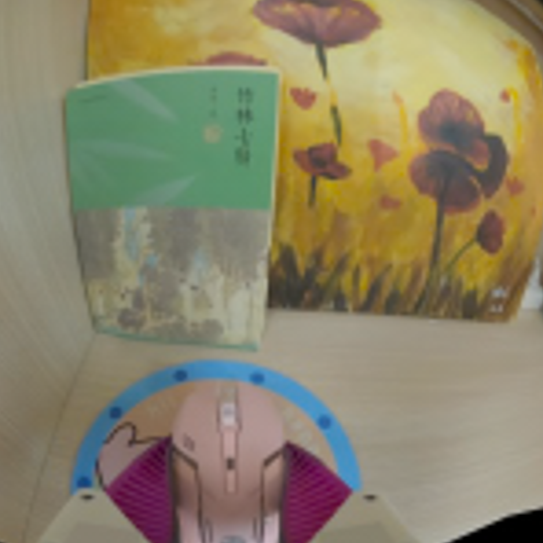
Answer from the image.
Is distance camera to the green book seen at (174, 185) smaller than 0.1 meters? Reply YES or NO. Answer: NO
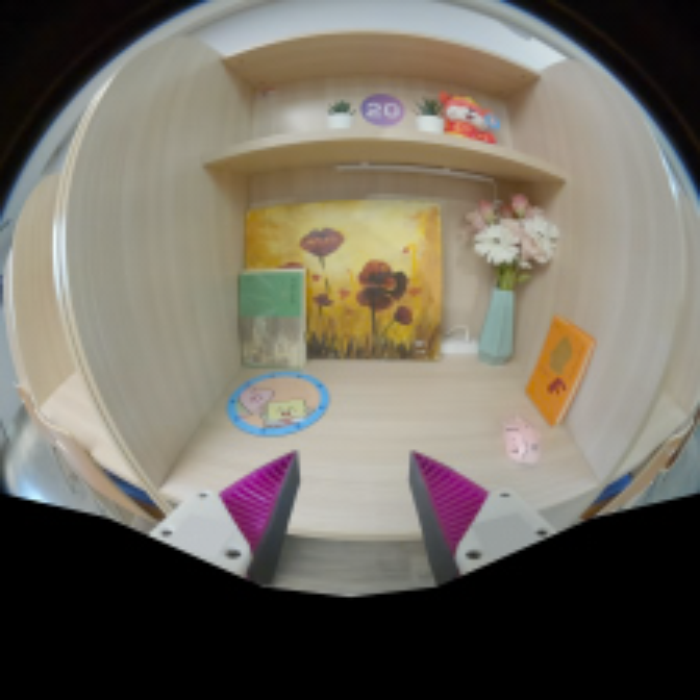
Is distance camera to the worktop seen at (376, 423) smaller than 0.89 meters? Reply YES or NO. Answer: YES
